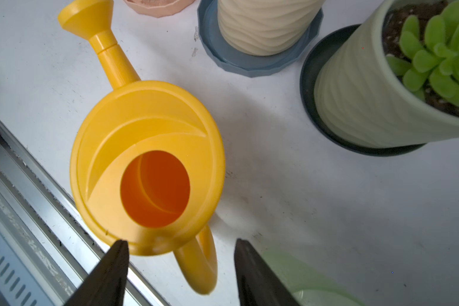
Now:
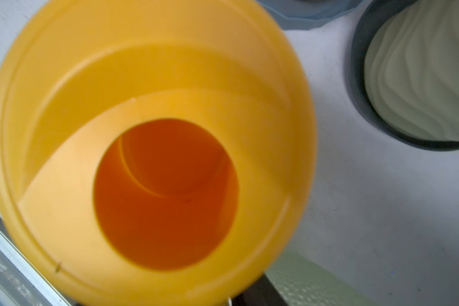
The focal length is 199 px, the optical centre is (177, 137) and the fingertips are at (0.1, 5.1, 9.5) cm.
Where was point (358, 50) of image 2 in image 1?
[308, 86]
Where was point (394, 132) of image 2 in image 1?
[347, 144]
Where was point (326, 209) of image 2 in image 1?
[304, 213]
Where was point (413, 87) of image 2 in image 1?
[340, 111]
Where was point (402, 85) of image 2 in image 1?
[335, 110]
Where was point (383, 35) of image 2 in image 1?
[321, 74]
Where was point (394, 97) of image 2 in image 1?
[335, 118]
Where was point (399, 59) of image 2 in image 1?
[328, 92]
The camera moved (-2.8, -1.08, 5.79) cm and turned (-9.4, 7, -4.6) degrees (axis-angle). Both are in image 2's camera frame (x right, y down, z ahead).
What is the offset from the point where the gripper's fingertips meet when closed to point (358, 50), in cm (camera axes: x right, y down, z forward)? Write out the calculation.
Same point in image 1: (308, 86)
Lens distortion: small
With the camera's turn undone = (308, 86) rotated by (9.4, -7, 4.6) degrees = (286, 64)
Disparity in x = 286 - 358 = -72 px
Pixels from centre = 286 - 177 = 109 px
Depth = (focal length * move right - pixels from centre * move ahead) / disparity = (199 * (-2.8) - 109 * 5.79) / (-72) = (-557.2 - 631.11) / (-72) = -1188.31 / (-72) = 16.5 cm
Right of the camera ~ 15.0 cm
Down from the camera ~ -6.8 cm
Offset = (right, down, depth) - fingertips = (15.0, -6.8, 16.5) - (0.1, 5.1, 9.5) = (14.9, -11.9, 7.0) cm
Would closing now pinch that exact spot? no
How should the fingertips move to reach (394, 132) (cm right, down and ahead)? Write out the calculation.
Same point in image 1: (347, 144)
Lens distortion: small
With the camera's turn undone = (347, 144) rotated by (9.4, -7, 4.6) degrees = (309, 124)
Disparity in x = 309 - 394 = -85 px
Pixels from centre = 309 - 177 = 132 px
Depth = (focal length * move right - pixels from centre * move ahead) / disparity = (199 * (-2.8) - 132 * 5.79) / (-85) = (-557.2 - 764.28) / (-85) = -1321.48 / (-85) = 15.5 cm
Right of the camera = (x - centre x) * depth / focal length = (394 - 177) * 15.5 / 199 = 16.9 cm
Down from the camera = (y - centre y) * depth / focal length = (132 - 137) * 15.5 / 199 = -0.4 cm
Offset = (right, down, depth) - fingertips = (16.9, -0.4, 15.5) - (0.1, 5.1, 9.5) = (16.8, -5.5, 6.0) cm
Would closing now pinch that exact spot? no
